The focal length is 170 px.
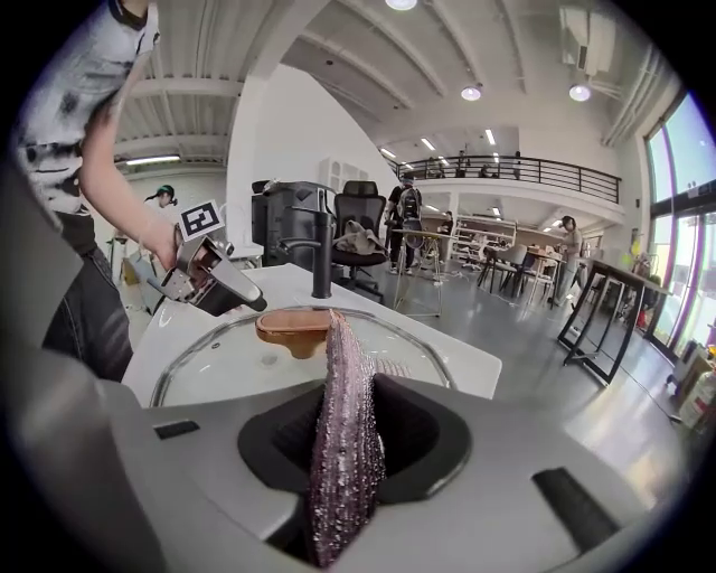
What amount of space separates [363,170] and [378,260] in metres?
2.810

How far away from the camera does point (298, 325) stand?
5.28 inches

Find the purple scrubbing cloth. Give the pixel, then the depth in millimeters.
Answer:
[341,431], 64 millimeters

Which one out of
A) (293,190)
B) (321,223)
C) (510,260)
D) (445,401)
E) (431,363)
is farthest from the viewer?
(510,260)

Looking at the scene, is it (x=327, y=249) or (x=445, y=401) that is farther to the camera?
(x=327, y=249)

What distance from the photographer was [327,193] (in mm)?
1555

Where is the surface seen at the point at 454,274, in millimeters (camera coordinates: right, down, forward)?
(1830, -301, 3016)

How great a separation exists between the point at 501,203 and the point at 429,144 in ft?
10.630

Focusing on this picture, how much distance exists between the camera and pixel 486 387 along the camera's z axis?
0.469 feet

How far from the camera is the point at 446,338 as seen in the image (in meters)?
0.229

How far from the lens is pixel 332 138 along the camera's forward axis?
2.452m

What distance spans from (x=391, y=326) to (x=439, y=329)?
1.100 meters

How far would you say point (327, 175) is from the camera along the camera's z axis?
2494 millimetres

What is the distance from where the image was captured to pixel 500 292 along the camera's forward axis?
7.033 ft

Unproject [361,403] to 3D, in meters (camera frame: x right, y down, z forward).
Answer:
(0.001, 0.057, 0.076)

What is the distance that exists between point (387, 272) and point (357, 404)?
2.642 m

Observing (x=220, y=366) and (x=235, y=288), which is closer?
(x=220, y=366)

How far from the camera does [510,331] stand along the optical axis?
114.5cm
